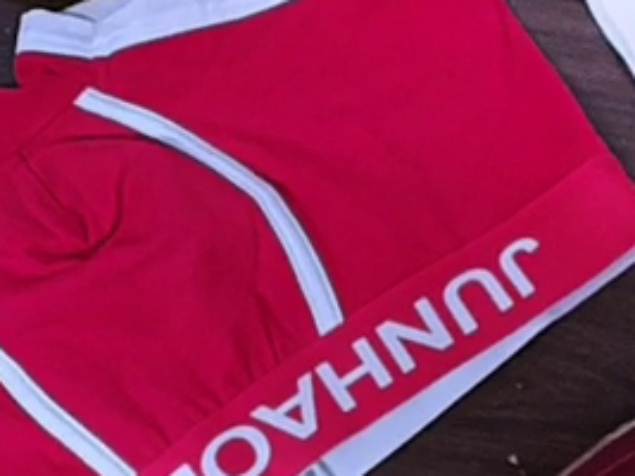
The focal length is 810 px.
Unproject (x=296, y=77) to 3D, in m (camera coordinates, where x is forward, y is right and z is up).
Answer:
(0.308, -0.008, 0.062)

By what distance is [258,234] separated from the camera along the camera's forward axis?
27.7 centimetres

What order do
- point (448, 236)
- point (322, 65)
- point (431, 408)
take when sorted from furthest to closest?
point (322, 65) > point (448, 236) > point (431, 408)

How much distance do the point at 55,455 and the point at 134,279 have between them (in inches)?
2.67

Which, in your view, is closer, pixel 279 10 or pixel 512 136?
pixel 512 136

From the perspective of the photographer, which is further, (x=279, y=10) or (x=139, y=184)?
(x=279, y=10)

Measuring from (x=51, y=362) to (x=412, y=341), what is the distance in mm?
127

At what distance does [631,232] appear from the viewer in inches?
10.89

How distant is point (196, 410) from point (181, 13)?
16.2 cm

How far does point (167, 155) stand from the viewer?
0.291 m

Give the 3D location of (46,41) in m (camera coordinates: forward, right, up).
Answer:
(0.317, -0.111, 0.083)

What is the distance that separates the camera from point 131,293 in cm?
27.6

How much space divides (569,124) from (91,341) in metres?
0.191

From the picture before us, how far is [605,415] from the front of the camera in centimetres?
26.1

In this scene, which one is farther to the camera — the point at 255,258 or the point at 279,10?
the point at 279,10

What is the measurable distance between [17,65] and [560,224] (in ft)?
0.736

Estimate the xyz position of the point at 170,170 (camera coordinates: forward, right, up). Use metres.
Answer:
(0.288, -0.053, 0.025)

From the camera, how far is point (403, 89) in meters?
0.303

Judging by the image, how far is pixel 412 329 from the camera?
0.269 meters

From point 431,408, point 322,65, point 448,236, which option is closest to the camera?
point 431,408

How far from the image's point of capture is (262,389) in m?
0.266

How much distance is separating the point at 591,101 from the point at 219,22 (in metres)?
0.151

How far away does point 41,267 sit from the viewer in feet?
0.929
